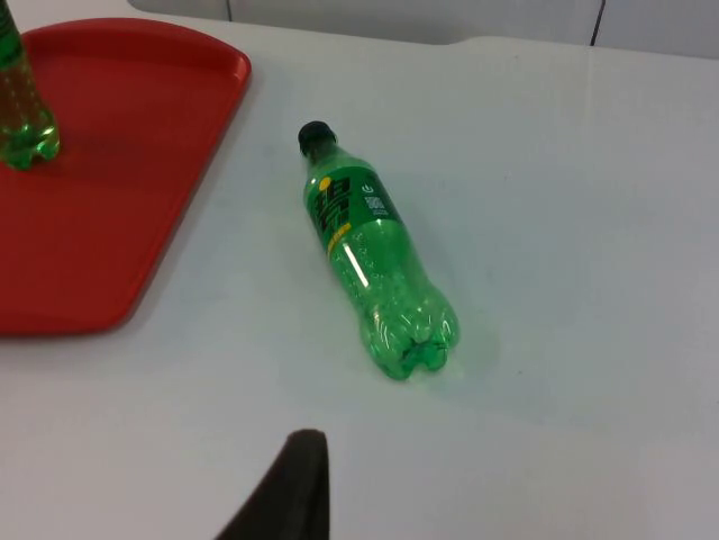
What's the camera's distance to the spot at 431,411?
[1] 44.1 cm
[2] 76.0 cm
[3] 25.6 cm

1

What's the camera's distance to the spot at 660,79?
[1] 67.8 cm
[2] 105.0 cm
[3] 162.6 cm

1

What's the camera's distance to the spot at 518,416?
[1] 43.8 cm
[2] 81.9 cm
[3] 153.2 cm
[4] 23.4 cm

1

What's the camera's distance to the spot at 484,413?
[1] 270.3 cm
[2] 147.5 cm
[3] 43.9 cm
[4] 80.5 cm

3

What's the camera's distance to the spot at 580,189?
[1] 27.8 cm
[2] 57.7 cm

2

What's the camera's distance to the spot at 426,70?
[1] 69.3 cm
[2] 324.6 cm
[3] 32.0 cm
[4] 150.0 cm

1

